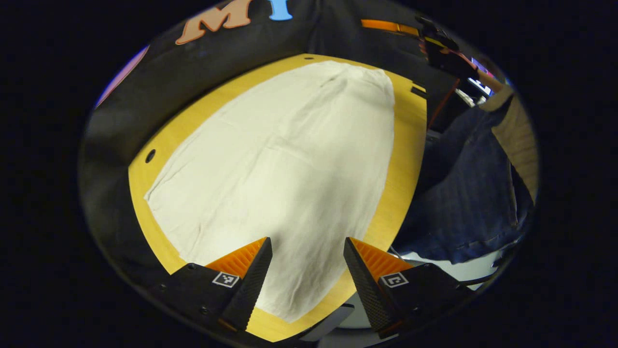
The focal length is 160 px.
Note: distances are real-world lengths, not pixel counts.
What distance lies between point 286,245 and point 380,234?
132mm

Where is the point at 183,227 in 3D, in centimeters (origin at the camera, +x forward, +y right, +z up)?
(18.5, -21.4, -9.8)

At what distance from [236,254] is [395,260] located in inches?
4.93

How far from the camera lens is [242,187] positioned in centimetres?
22.6

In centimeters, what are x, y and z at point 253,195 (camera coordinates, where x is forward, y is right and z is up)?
(22.0, -8.2, -3.0)

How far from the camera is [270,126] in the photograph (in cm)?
28.4

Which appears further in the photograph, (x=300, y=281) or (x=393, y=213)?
(x=393, y=213)

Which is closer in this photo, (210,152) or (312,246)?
(312,246)

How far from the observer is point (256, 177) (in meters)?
0.233

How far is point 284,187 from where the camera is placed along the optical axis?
0.739ft

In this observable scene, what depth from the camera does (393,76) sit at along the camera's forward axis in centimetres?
47.6

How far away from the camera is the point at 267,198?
0.715 feet

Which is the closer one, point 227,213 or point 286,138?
point 227,213

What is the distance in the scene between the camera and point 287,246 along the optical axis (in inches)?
7.29

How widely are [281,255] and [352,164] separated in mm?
189

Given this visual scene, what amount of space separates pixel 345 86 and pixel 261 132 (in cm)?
29.9

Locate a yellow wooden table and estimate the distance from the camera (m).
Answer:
[407, 145], 0.269 m

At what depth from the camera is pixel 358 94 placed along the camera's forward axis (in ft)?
1.161
